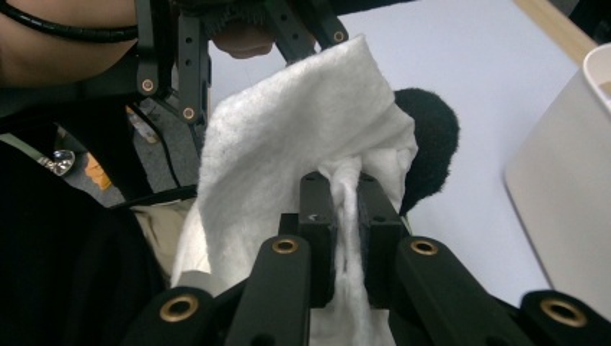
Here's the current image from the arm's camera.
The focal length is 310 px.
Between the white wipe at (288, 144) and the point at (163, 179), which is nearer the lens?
The white wipe at (288, 144).

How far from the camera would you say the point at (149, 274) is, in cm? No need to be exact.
39 cm.

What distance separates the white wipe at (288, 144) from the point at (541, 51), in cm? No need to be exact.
52 cm.

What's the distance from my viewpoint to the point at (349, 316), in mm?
80 mm.

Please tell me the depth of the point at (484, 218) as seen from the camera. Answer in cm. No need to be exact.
32 cm.

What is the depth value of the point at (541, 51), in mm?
445 mm.

